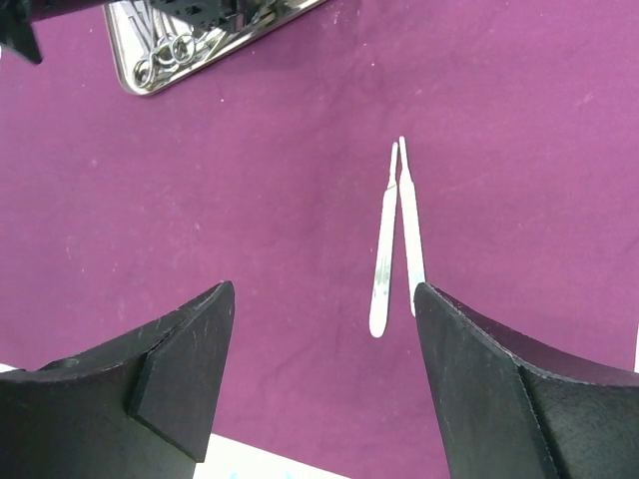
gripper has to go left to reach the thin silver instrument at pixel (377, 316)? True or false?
false
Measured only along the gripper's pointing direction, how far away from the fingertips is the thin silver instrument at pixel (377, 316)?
5.6 centimeters
